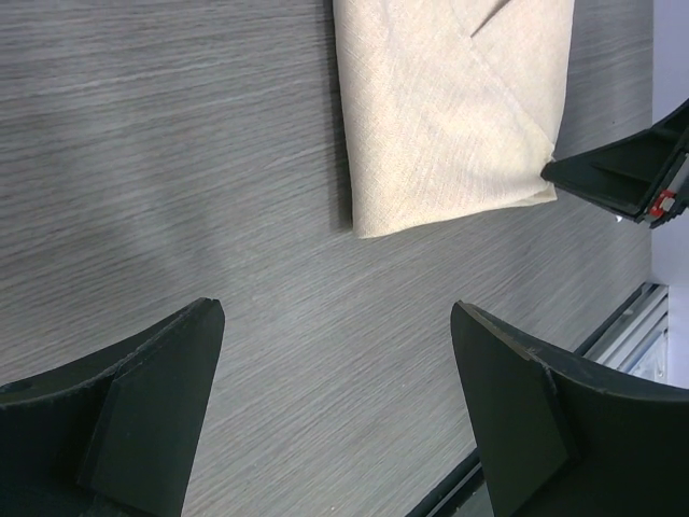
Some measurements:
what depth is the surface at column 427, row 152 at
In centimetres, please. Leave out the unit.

27

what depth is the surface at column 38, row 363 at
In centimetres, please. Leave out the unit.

17

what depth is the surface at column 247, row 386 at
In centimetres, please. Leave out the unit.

23

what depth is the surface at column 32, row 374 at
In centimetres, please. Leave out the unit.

17

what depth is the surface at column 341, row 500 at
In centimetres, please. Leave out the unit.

28

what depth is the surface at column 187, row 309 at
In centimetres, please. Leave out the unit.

13

